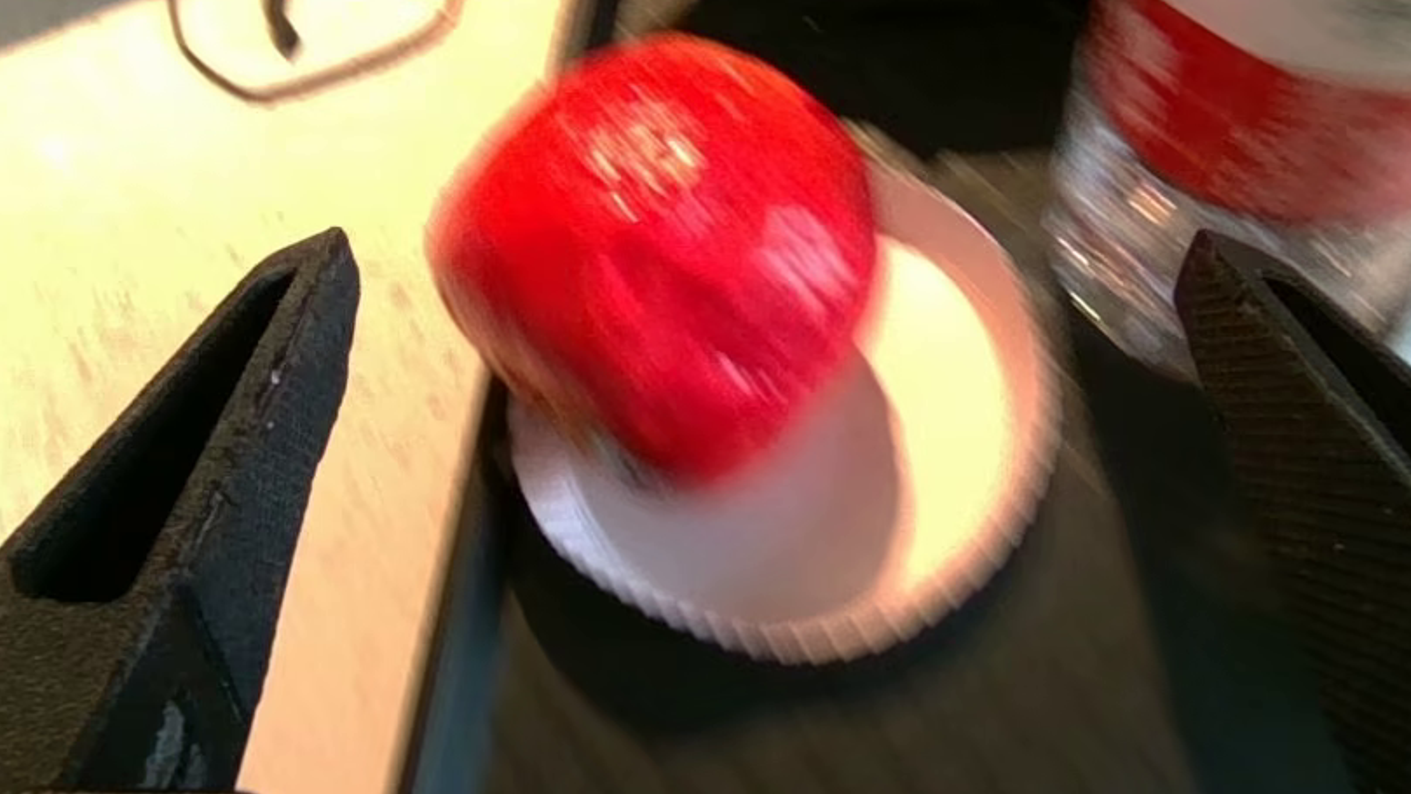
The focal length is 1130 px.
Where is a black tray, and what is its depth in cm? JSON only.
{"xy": [817, 749], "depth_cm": 21.8}
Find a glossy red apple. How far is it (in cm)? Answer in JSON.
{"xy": [654, 250], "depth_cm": 19.7}
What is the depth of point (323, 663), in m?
0.24
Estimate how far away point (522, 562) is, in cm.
24.3
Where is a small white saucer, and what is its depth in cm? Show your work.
Pixel: (937, 540)
Edge pixels: (609, 592), (1031, 307)
Span in the image = √((1031 − 609)² + (592 − 307)²) = 509 px
Physical span ≈ 11.5 cm
Depth = focal length × physical span / span in the image = 1130 × 11.5 / 509 = 25.5 cm
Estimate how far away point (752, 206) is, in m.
0.20
